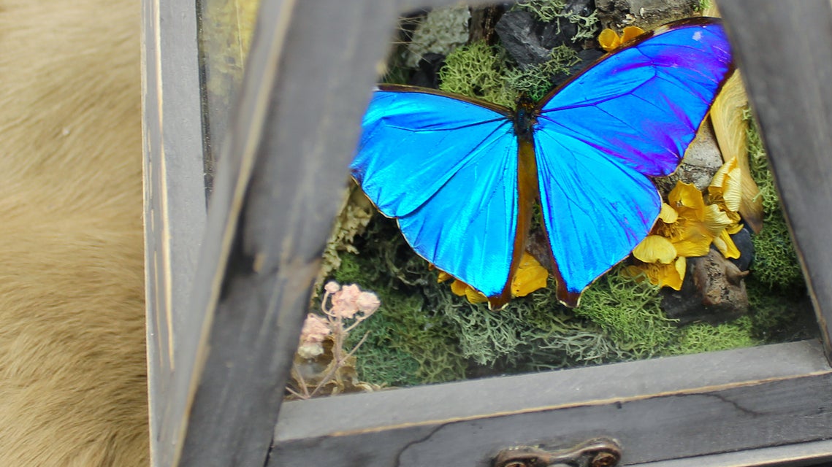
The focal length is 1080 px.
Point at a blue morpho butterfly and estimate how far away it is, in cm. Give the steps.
Position in the image: (542, 157)
Opposite edges: (386, 214), (732, 68)
Apparent size = sqrt((732 - 386)^2 + (214 - 68)^2) = 376 px
True size: about 9.7 cm
Depth = focal length * true size / apparent size = 1080 * 9.7 / 376 = 27.9 cm
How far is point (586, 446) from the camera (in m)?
0.232
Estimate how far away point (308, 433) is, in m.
0.222
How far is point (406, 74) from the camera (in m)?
0.300
